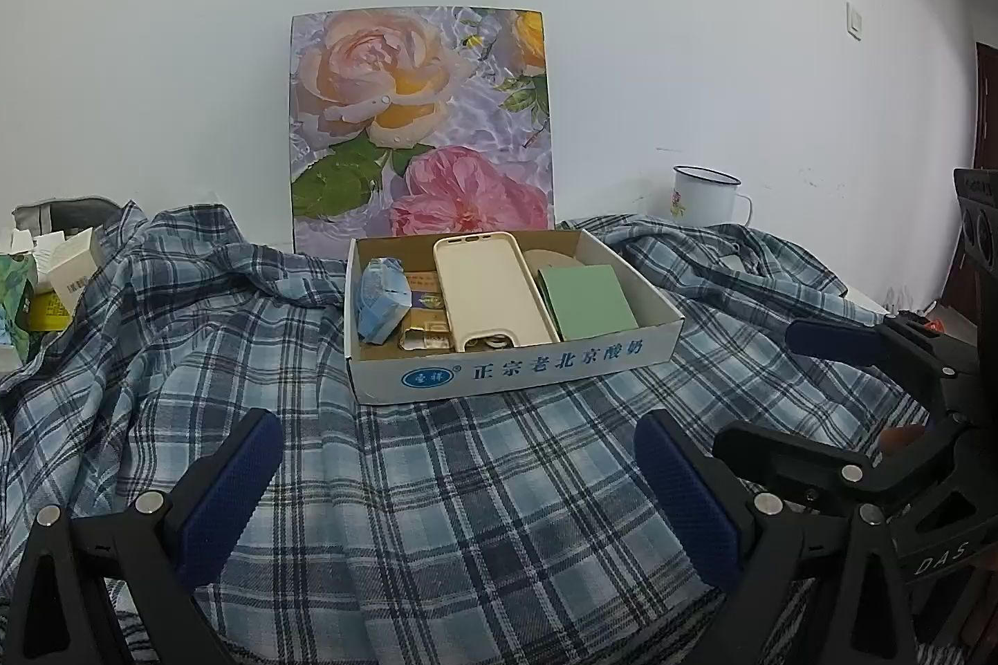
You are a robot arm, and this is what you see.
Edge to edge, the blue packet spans 4.2 cm.
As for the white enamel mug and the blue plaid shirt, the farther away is the white enamel mug.
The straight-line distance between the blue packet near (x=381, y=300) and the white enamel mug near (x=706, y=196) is 45.9 cm.
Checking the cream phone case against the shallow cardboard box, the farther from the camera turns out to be the cream phone case.
